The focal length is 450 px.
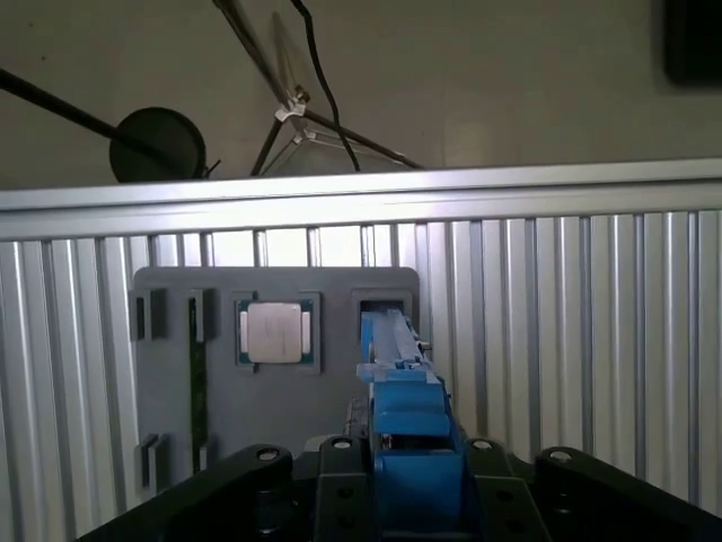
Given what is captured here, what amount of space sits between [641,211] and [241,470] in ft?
1.145

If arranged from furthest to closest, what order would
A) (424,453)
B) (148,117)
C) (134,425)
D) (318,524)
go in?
(148,117), (134,425), (424,453), (318,524)

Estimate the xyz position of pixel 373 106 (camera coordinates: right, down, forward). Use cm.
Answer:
(3.4, -43.7, 114.4)

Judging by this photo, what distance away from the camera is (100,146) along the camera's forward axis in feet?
3.748

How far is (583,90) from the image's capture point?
114.5cm

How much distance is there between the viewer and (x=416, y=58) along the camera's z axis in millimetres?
1149

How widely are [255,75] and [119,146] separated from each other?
0.381m

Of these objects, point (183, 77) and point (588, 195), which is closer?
point (588, 195)

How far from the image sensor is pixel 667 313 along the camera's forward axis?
0.334m

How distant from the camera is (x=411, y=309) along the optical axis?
314mm

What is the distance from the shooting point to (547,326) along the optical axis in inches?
13.17

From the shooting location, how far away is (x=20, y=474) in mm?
327

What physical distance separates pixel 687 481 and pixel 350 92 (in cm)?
106.3

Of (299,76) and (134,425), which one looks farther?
(299,76)

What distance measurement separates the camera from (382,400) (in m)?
0.127

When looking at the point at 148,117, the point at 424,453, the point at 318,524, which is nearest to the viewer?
the point at 318,524

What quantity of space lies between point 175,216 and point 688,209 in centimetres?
38.7

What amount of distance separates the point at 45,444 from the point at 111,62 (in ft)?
3.725

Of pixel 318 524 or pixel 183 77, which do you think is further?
pixel 183 77

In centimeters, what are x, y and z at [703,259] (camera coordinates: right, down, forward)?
(25.8, -1.4, 33.3)

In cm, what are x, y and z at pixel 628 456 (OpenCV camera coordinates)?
(20.2, 13.5, 33.3)

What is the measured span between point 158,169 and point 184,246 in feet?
2.814

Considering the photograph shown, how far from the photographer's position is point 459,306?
13.15 inches
